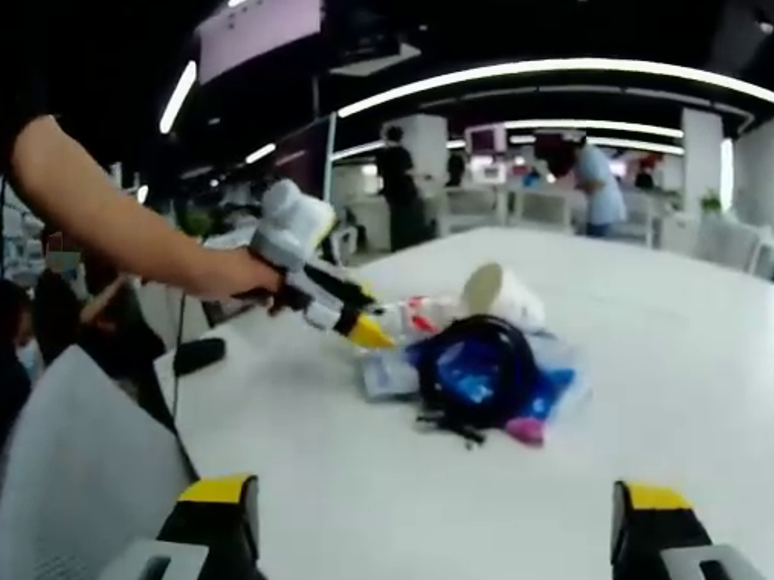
length (the white paper cup seen at (495,292)) (meters): 0.094
